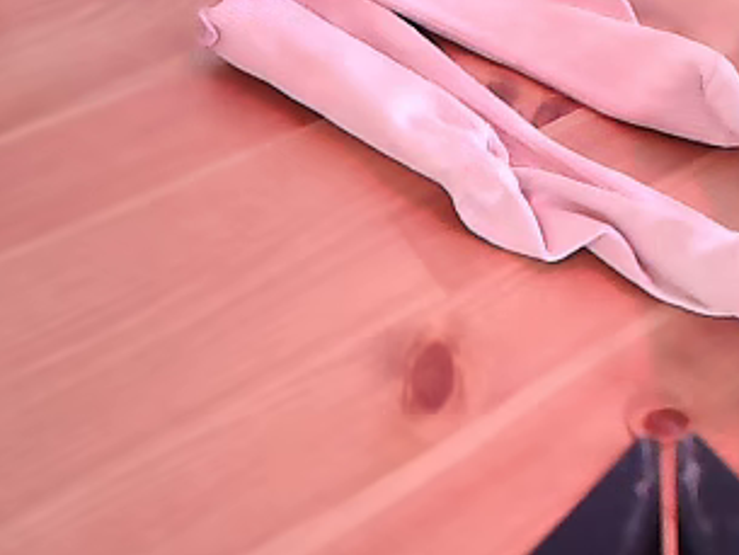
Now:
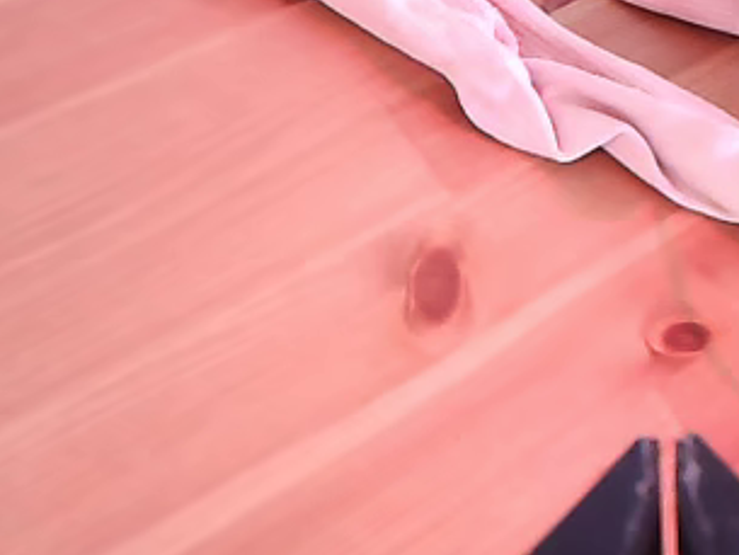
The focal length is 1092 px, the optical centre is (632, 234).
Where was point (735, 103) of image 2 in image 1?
[709, 205]
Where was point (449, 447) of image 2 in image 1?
[442, 527]
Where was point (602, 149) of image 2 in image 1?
[586, 248]
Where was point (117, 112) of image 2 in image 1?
[143, 223]
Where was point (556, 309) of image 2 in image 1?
[543, 397]
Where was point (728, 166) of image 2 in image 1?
[702, 261]
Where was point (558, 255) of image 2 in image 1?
[546, 348]
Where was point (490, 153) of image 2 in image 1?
[483, 255]
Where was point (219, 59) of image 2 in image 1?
[237, 174]
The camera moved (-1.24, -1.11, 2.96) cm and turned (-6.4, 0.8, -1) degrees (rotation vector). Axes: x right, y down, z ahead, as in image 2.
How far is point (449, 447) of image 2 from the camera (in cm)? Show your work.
Same point in image 1: (442, 527)
Lens distortion: small
With the camera's turn undone = (442, 527) rotated by (6.4, -0.8, 1) degrees = (427, 397)
Shift in y = 397 - 447 = -50 px
Pixels from centre = 397 - 234 = 163 px
Depth = (focal length * move down - pixels from centre * move ahead) / shift = (1092 * (-1.11) - 163 * 2.96) / (-50) = (-1212.12 - 482.48) / (-50) = -1694.6 / (-50) = 33.9 cm
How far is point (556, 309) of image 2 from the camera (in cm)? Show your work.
Same point in image 1: (543, 397)
Lens distortion: small
With the camera's turn undone = (543, 397) rotated by (6.4, -0.8, 1) degrees = (527, 272)
Shift in y = 272 - 309 = -37 px
Pixels from centre = 272 - 234 = 38 px
Depth = (focal length * move down - pixels from centre * move ahead) / shift = (1092 * (-1.11) - 38 * 2.96) / (-37) = (-1212.12 - 112.48) / (-37) = -1324.6 / (-37) = 35.8 cm
